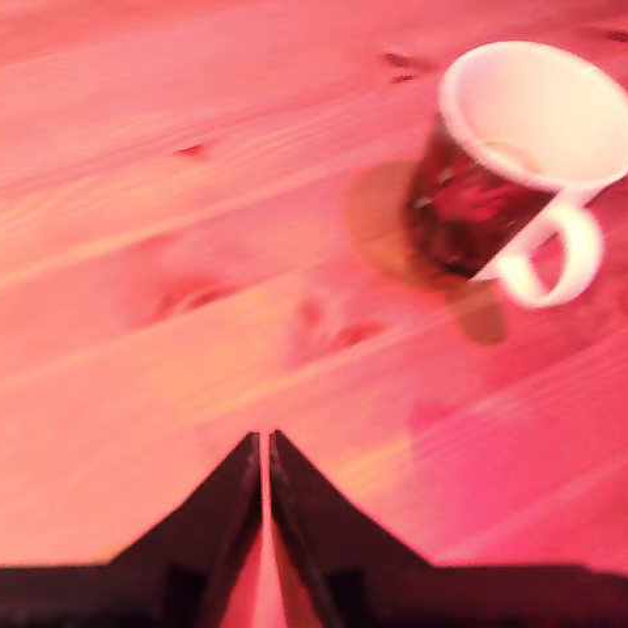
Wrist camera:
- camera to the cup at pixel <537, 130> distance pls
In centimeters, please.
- Approx. 28.6 centimeters
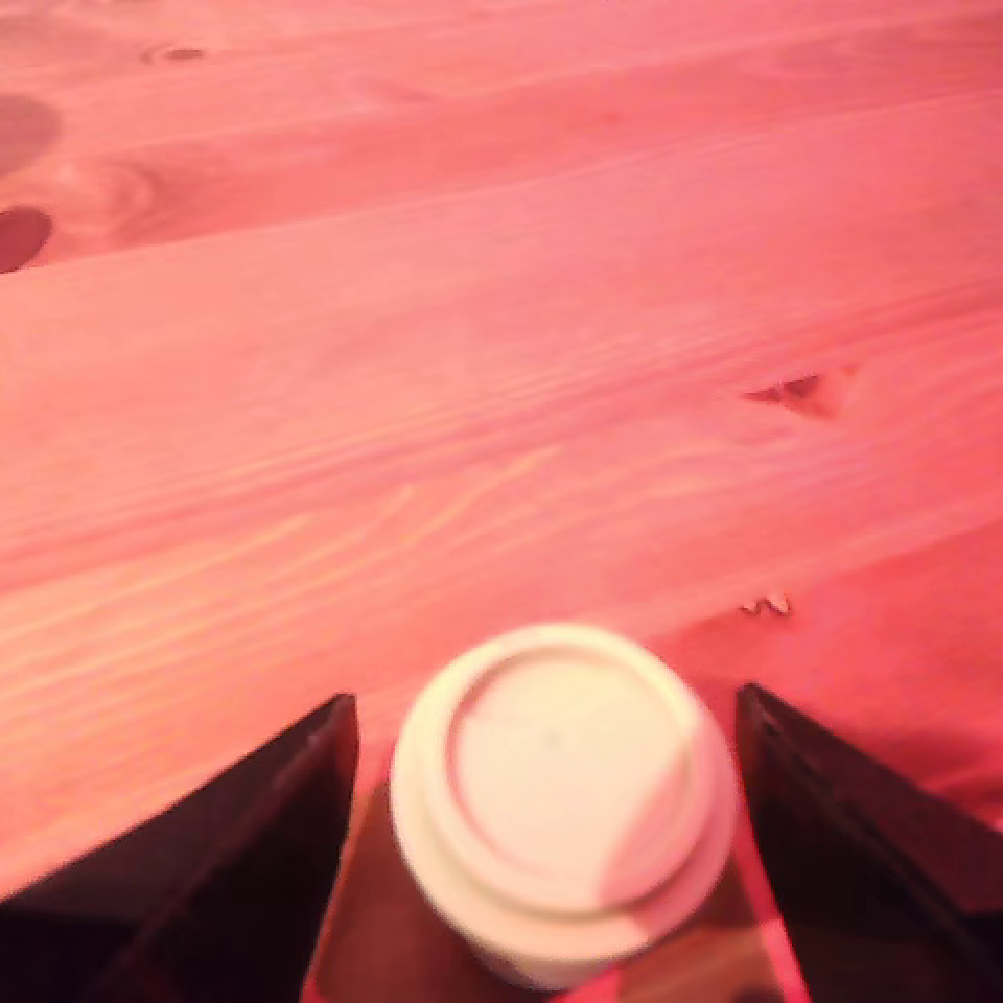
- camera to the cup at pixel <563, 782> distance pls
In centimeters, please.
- Approx. 9.7 centimeters
